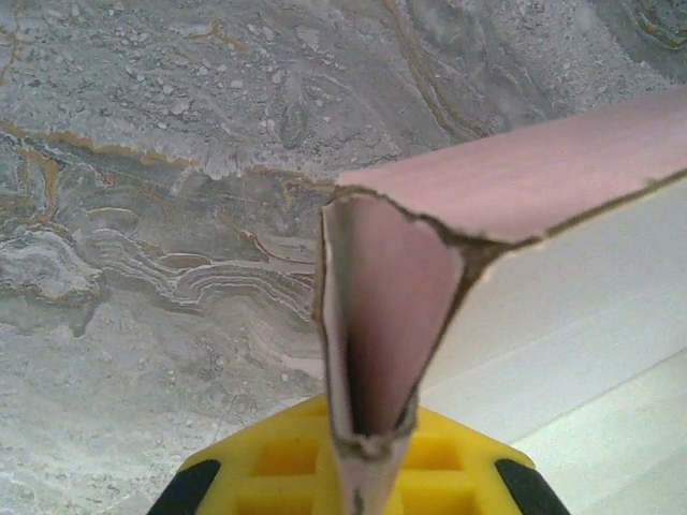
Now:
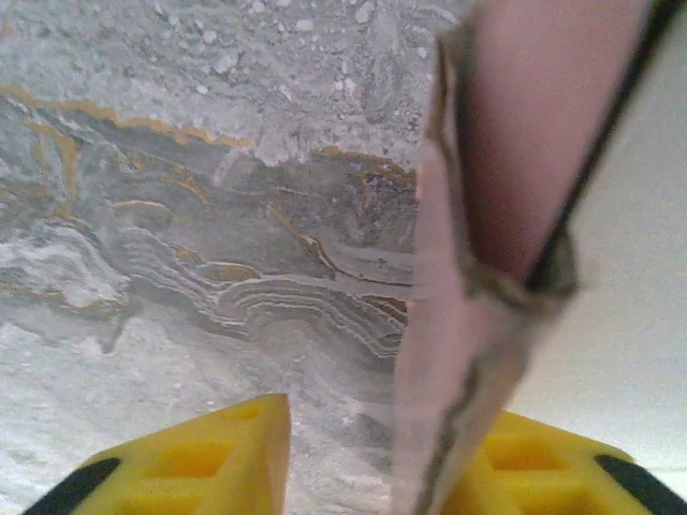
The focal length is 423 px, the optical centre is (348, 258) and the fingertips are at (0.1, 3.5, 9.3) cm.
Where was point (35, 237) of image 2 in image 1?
[16, 240]
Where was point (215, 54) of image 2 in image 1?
[172, 101]
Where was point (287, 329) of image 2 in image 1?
[233, 304]
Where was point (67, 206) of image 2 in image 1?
[48, 213]
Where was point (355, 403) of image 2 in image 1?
[290, 361]
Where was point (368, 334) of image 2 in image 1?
[296, 303]
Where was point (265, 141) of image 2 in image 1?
[211, 162]
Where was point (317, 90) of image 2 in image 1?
[248, 127]
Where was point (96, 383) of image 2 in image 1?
[66, 365]
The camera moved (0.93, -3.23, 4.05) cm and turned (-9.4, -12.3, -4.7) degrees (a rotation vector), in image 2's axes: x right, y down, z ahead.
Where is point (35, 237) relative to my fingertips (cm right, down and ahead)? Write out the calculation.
In image 1: (16, 240)
Lens distortion: small
Without the rotation = (16, 240) rotated by (9.4, 12.3, 4.7) degrees = (142, 155)
Parallax in x = 142 - 35 = 107 px
Pixels from centre = 142 - 348 = -206 px
Depth = (focal length · move right - pixels from centre · move ahead) / parallax = (423 · 0.93 - (-206) · 4.05) / 107 = (393.39 - (-834.3)) / 107 = 1227.69 / 107 = 11.5 cm
Right of the camera = (x - centre x) · depth / focal length = (35 - 348) · 11.5 / 423 = -8.5 cm
Down from the camera = (y - centre y) · depth / focal length = (237 - 258) · 11.5 / 423 = -0.6 cm
Offset = (right, down, depth) - fingertips = (-8.5, -0.6, 11.5) - (0.1, 3.5, 9.3) = (-8.6, -4.1, 2.2) cm
Between the fingers? no
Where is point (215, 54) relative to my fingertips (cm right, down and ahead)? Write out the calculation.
In image 1: (172, 101)
Lens distortion: small
Without the rotation = (172, 101) rotated by (9.4, 12.3, 4.7) degrees = (278, 18)
Parallax in x = 278 - 215 = 63 px
Pixels from centre = 278 - 348 = -70 px
Depth = (focal length · move right - pixels from centre · move ahead) / parallax = (423 · 0.93 - (-70) · 4.05) / 63 = (393.39 - (-283.5)) / 63 = 676.89 / 63 = 10.7 cm
Right of the camera = (x - centre x) · depth / focal length = (215 - 348) · 10.7 / 423 = -3.4 cm
Down from the camera = (y - centre y) · depth / focal length = (54 - 258) · 10.7 / 423 = -5.2 cm
Offset = (right, down, depth) - fingertips = (-3.4, -5.2, 10.7) - (0.1, 3.5, 9.3) = (-3.5, -8.7, 1.4) cm
Between the fingers? no
